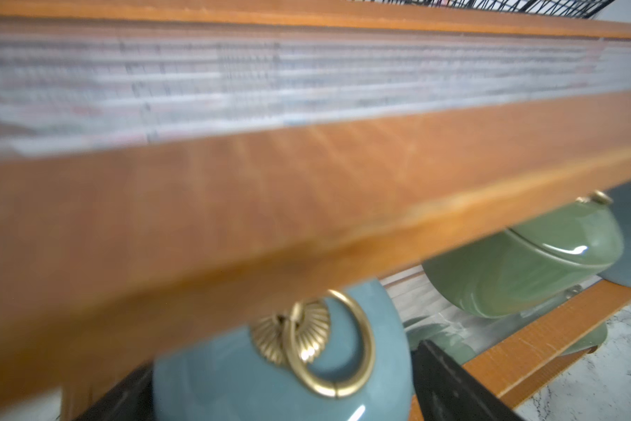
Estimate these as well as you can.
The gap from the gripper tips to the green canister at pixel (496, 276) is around 12 centimetres.
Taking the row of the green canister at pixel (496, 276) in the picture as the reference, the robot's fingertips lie below it.
